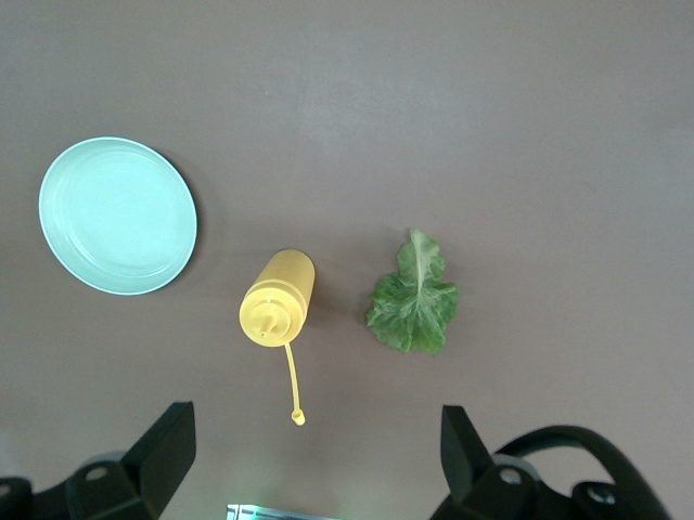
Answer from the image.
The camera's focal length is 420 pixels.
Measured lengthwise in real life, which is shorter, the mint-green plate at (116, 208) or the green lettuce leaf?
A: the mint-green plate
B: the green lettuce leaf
B: the green lettuce leaf
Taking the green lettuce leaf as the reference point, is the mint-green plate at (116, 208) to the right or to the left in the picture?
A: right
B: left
B: left
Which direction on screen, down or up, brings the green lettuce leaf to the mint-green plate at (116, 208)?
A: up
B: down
A: up
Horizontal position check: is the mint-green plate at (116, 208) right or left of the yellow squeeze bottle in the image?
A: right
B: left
B: left
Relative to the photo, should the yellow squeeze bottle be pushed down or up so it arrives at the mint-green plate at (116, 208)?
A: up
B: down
A: up
